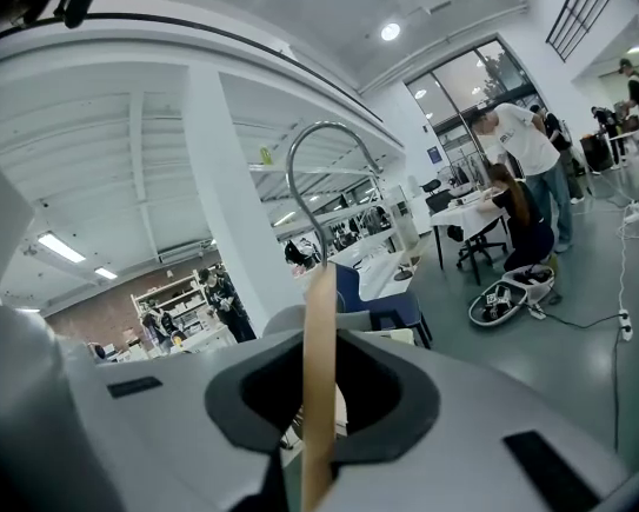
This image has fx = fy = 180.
farther from viewpoint the point at <385, 307> vs the point at <355, 130> = The point at <355, 130>.
the point at <224, 130> z distance from camera = 0.77m.
the point at <437, 301> observed depth = 1.51m.
depth at the point at <278, 186> = 1.47m.
measured depth of the point at <210, 256> = 4.41m.
